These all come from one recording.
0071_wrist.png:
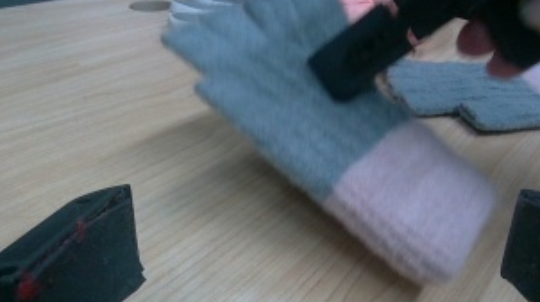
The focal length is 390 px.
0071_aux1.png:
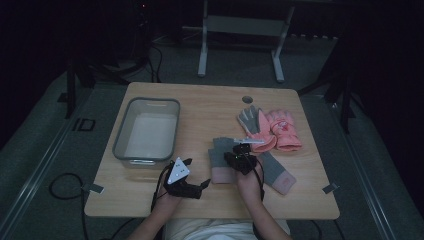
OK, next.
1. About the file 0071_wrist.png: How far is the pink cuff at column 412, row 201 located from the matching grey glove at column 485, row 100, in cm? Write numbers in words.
Sixteen centimetres
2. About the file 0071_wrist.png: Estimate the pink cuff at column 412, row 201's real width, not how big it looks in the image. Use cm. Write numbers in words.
Five centimetres
